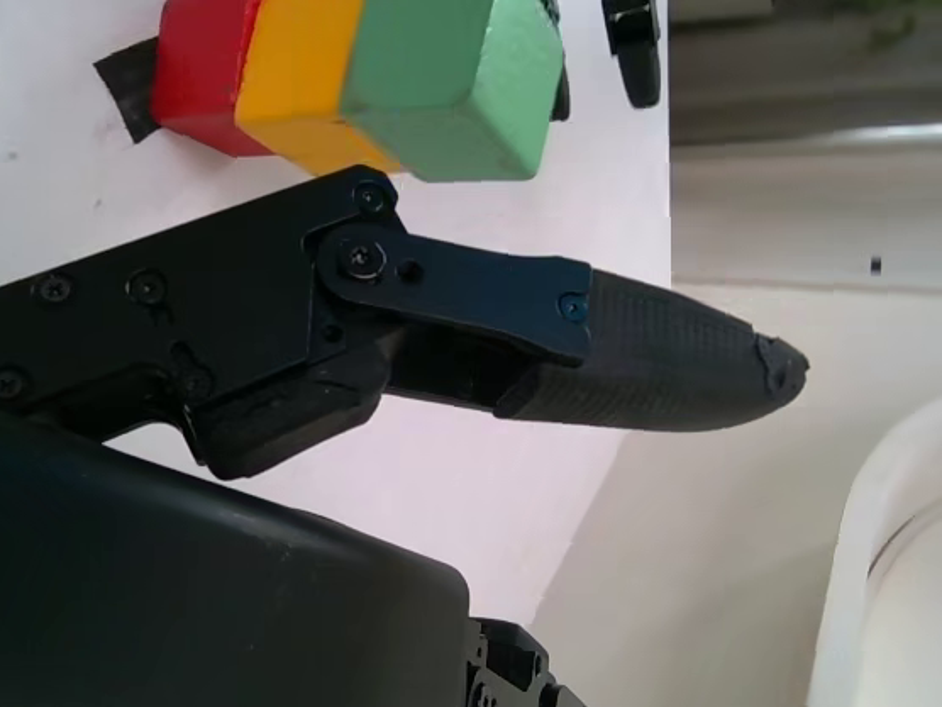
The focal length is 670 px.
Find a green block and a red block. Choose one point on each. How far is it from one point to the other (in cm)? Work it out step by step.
Green block: pixel (451, 85), depth ≈ 18.2 cm
Red block: pixel (205, 34), depth ≈ 23.7 cm
Difference across the image ≈ 9.6 cm
Depth difference = 23.7 - 18.2 = 5.5 cm
Distance = √(difference across the image² + depth difference²) = √(9.6² + 5.5²) = 11.1 cm
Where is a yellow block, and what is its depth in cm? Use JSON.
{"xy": [304, 38], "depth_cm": 21.5}
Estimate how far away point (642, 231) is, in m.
0.782
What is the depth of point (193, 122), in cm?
24.9
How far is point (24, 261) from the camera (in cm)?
22.8
